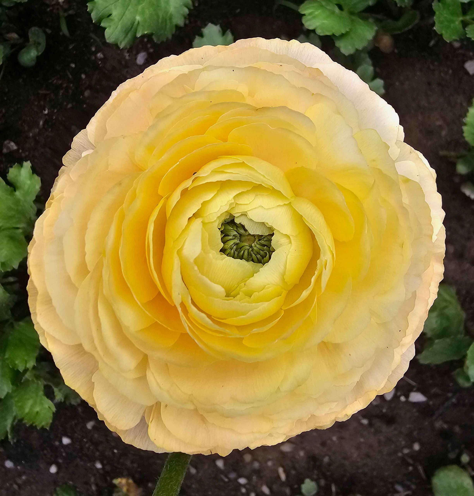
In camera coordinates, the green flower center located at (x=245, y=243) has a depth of 19 cm.
